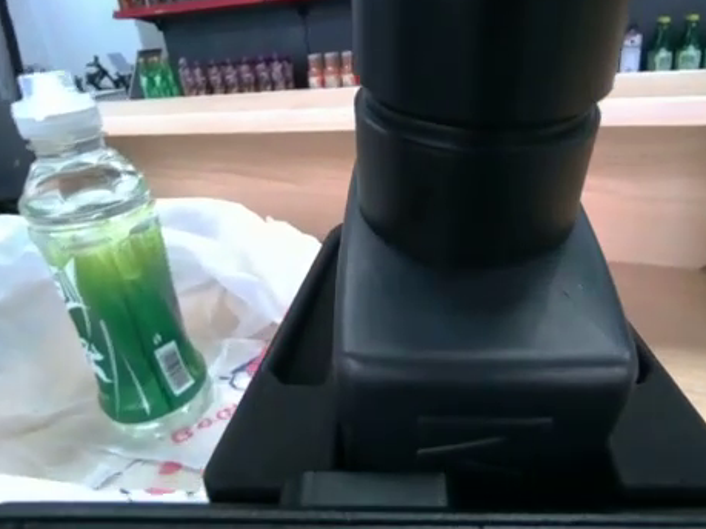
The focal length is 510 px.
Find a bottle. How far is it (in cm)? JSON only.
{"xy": [109, 309], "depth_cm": 28.8}
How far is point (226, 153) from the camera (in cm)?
58.5
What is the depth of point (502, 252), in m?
0.069
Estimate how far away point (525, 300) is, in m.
0.066
